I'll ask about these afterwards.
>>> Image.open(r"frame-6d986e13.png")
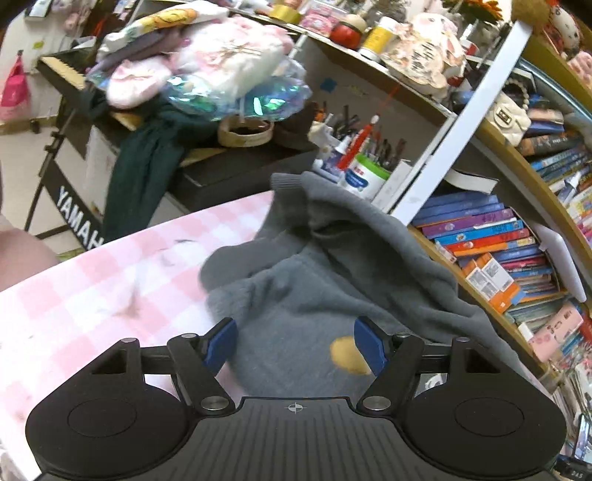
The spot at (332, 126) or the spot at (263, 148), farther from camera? It's the spot at (332, 126).
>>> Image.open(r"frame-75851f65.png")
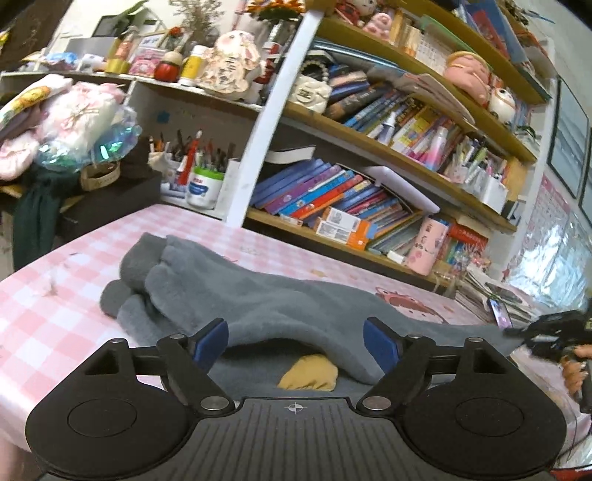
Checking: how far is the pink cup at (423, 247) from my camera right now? 741 millimetres or so.
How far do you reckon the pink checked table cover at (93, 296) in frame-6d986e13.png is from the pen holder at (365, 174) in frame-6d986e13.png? Estimated: 549 millimetres.
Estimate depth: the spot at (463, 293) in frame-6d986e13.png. I'd estimate 544 millimetres.
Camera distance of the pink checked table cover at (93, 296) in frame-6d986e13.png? Roughly 137 millimetres from the viewpoint.
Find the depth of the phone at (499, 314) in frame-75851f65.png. It's 578 millimetres away.
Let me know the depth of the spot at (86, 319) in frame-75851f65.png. Looks like 180 millimetres.
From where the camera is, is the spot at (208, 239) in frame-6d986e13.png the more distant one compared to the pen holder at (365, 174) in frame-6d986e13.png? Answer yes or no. No
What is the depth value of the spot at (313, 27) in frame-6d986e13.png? It's 487 millimetres away.
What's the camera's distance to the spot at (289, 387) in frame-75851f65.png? The camera is 198 millimetres from the spot at (289, 387) in frame-75851f65.png.
